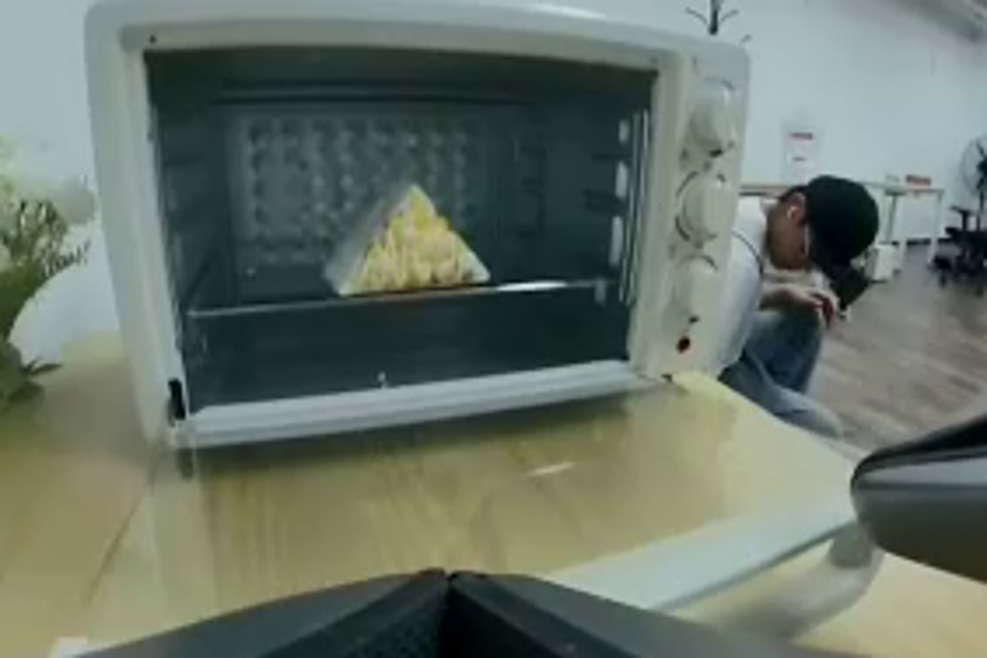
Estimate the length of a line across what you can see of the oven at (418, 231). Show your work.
Real size ≈ 25.3 cm
Edges: (418, 1), (418, 421)
Apparent size = 421 - 1 = 420 px
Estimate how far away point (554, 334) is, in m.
0.409
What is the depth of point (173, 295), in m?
0.291
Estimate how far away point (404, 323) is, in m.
0.360
